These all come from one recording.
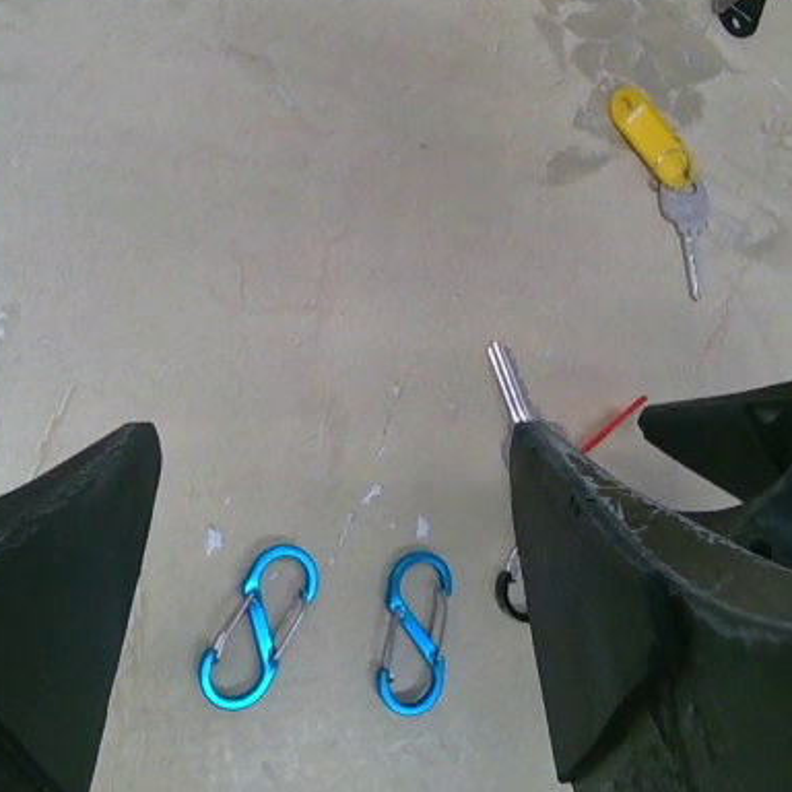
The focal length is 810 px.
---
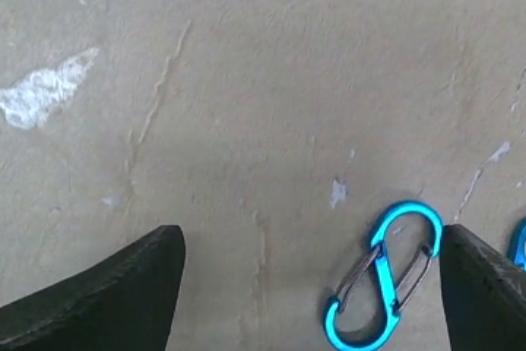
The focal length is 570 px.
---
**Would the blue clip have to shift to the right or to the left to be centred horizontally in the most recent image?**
left

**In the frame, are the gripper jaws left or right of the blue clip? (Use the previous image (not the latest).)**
right

